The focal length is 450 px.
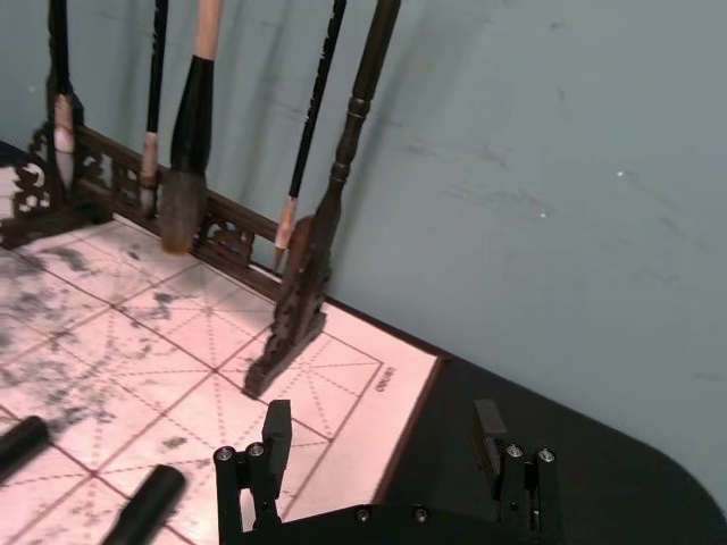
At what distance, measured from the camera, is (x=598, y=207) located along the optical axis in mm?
357

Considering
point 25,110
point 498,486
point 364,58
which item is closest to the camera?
point 498,486

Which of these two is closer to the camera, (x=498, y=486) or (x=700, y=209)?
(x=498, y=486)

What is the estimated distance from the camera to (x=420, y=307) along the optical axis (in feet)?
1.435

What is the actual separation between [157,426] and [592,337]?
0.356m

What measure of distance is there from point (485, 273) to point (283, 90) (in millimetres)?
248

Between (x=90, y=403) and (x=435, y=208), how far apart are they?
300 mm

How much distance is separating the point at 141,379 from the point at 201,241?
11.2cm

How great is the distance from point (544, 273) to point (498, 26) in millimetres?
202

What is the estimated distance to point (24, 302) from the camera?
0.331 m

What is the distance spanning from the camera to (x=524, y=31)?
1.078 feet

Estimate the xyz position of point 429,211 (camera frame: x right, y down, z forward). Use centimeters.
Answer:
(5.8, -5.6, 40.2)

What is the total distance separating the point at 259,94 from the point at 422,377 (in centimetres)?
29.7

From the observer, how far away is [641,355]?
1.274 ft

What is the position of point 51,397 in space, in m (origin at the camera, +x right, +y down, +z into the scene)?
(-0.195, 0.077, 0.275)

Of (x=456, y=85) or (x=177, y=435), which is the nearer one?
(x=177, y=435)

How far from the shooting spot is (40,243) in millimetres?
394

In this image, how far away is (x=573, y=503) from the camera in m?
0.323

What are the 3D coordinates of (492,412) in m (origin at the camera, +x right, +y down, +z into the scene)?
(0.046, 0.050, 0.160)

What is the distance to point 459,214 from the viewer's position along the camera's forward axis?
39.4 cm

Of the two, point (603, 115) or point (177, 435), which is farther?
point (603, 115)

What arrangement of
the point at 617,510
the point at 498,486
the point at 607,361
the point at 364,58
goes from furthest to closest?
the point at 607,361 > the point at 617,510 > the point at 364,58 > the point at 498,486

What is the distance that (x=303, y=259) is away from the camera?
0.998 ft
